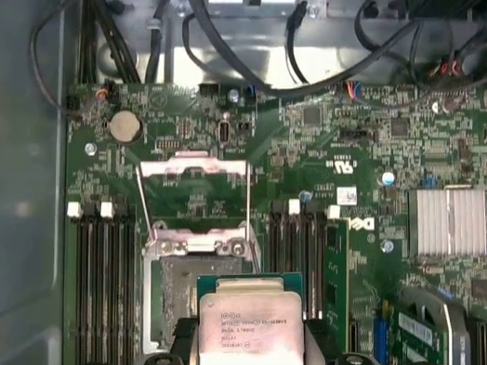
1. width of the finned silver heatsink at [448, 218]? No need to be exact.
5 cm.
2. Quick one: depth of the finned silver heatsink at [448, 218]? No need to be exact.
23 cm.
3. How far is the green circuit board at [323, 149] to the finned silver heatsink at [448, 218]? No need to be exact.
9 cm.
